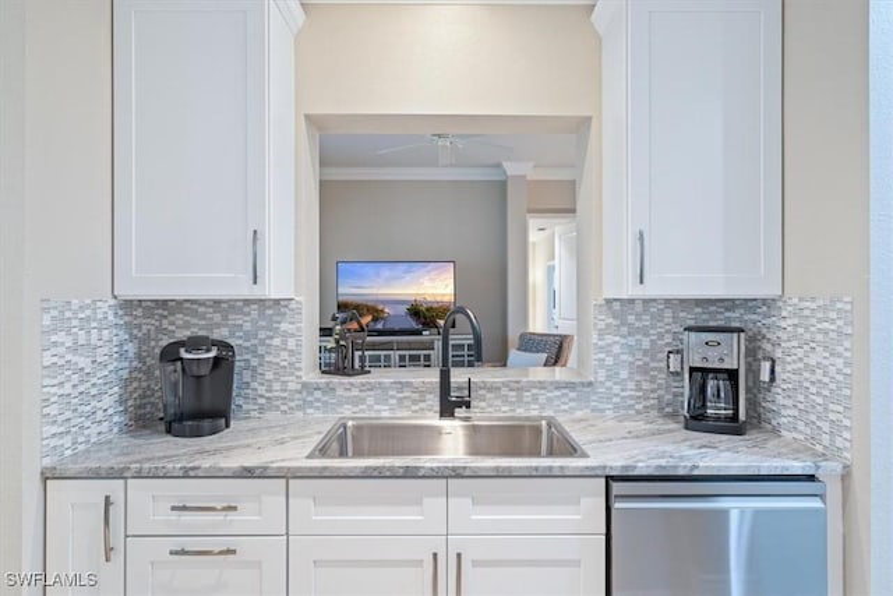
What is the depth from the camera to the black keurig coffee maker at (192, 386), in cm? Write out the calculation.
Opposite edges: (196, 335), (196, 437)
Real span across the view: about 33.3 cm
Span in the image = 437 - 335 = 102 px
Focal length: about 570 px
Depth = focal length * real span / span in the image = 570 * 33.3 / 102 = 186.1 cm
